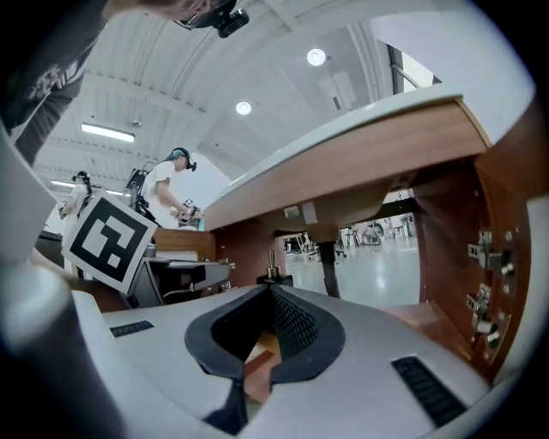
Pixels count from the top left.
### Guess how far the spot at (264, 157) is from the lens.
7.08 m.

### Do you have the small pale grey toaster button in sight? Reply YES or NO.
NO.

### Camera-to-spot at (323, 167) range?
0.15 m.

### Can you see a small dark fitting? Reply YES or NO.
YES.

